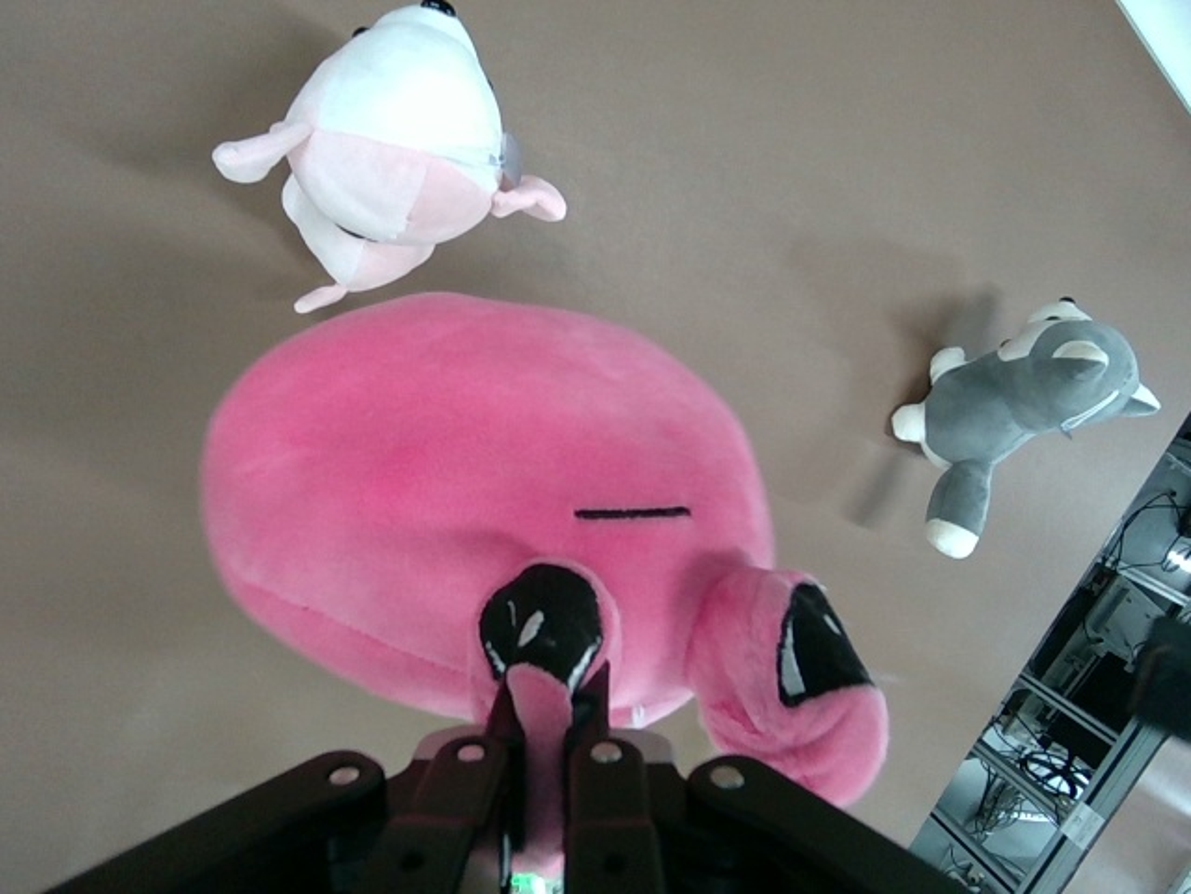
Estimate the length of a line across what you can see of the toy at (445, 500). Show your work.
Actual size ≈ 16.1 cm
Edges: (205, 446), (817, 584)
Apparent size = √((817 - 205)² + (584 - 446)²) = 627 px
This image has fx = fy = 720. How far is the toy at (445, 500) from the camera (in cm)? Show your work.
Depth = focal length × actual size / apparent size = 720 × 16.1 / 627 = 18.5 cm
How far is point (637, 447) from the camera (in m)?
0.190
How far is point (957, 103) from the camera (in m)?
0.646
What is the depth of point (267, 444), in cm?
18.6
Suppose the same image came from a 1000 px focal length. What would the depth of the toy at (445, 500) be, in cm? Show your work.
Depth = focal length × actual size / apparent size = 1000 × 16.1 / 627 = 25.7 cm
